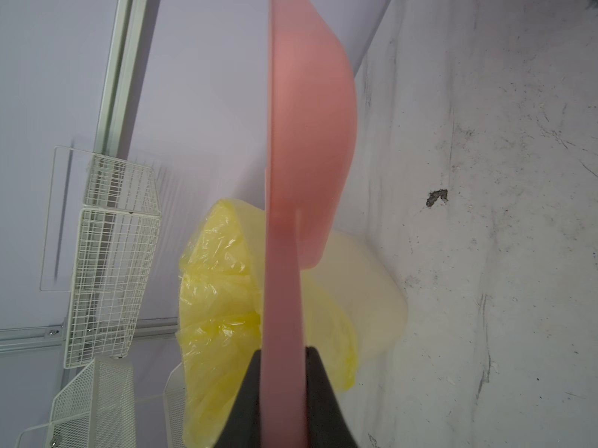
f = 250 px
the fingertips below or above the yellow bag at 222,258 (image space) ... below
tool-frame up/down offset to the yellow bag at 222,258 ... 111 mm down
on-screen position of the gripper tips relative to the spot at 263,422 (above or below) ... above
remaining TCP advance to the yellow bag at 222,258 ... 229 mm
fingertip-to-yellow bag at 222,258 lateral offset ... 84 mm left
